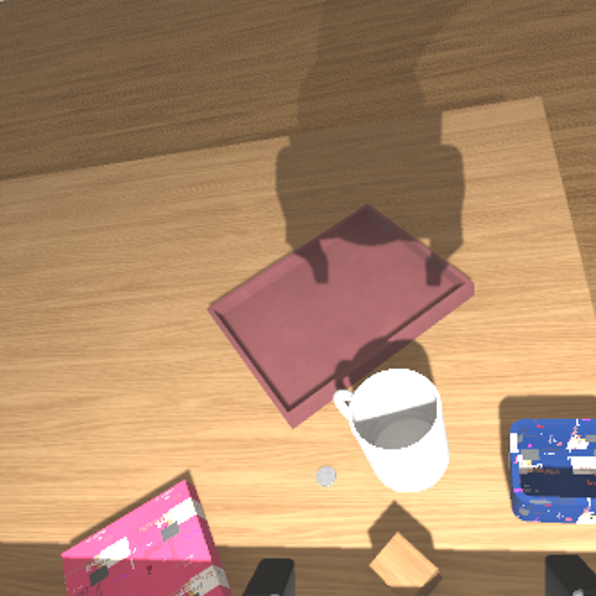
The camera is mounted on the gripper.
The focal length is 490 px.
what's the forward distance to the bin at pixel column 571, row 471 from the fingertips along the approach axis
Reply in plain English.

For the fingertips to be even with the bin at pixel column 571, row 471, the arm must advance 337 millimeters.

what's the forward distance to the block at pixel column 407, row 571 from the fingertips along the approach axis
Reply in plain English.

For the fingertips to be even with the block at pixel column 407, row 571, the arm must advance 266 millimeters.

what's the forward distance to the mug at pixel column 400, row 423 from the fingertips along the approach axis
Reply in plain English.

For the fingertips to be even with the mug at pixel column 400, row 423, the arm must advance 399 millimeters.

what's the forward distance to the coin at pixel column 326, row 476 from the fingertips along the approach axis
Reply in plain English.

For the fingertips to be even with the coin at pixel column 326, row 476, the arm must advance 381 millimeters.

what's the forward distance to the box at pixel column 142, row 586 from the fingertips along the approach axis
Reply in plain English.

For the fingertips to be even with the box at pixel column 142, row 586, the arm must advance 328 millimeters.

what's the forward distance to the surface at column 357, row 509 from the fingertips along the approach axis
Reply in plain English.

For the fingertips to be even with the surface at column 357, row 509, the arm must advance 357 millimeters.

